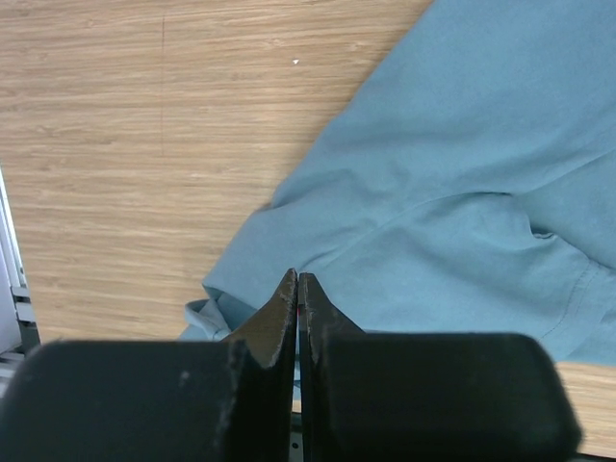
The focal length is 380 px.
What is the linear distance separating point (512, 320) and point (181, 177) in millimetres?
271

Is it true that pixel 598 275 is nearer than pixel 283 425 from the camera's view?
No

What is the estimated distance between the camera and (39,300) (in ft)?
1.234

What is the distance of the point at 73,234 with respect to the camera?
346mm

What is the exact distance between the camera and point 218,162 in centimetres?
29.7

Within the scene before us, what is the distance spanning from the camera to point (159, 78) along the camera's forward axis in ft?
0.949

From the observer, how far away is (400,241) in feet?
0.920

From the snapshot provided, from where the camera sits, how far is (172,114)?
0.294 meters

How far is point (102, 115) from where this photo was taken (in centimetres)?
30.7

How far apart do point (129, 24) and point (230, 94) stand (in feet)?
0.311

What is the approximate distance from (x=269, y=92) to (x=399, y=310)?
190 mm

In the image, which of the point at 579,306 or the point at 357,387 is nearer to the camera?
the point at 357,387

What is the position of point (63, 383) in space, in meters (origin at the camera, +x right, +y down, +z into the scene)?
(-0.021, 0.013, 0.031)

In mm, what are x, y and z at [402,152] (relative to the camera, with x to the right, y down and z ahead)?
(66, -56, 265)

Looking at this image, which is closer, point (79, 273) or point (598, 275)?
point (598, 275)

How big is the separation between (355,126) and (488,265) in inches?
5.44

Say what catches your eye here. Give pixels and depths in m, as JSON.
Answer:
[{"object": "shirt", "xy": [462, 173], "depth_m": 0.262}]

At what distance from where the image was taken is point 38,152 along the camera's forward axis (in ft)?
1.082
